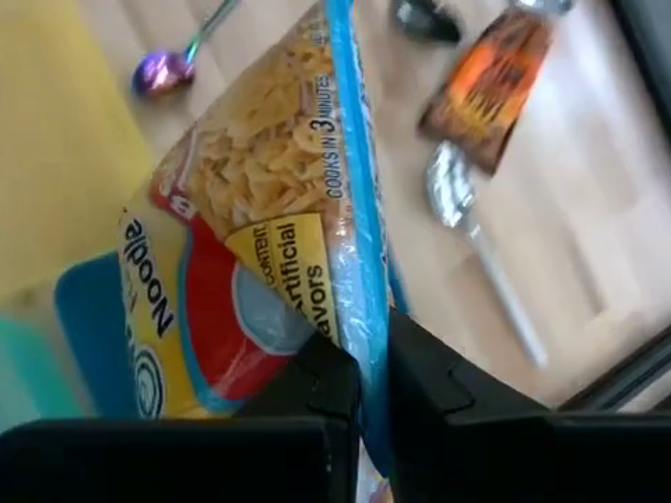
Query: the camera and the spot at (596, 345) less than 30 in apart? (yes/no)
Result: Yes
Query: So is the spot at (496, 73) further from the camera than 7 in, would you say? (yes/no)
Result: Yes
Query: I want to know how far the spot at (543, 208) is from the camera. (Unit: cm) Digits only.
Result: 39.5
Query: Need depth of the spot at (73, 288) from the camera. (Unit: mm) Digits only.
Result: 235
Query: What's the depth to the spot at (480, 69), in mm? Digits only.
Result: 364
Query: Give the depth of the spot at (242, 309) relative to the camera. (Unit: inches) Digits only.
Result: 3.9
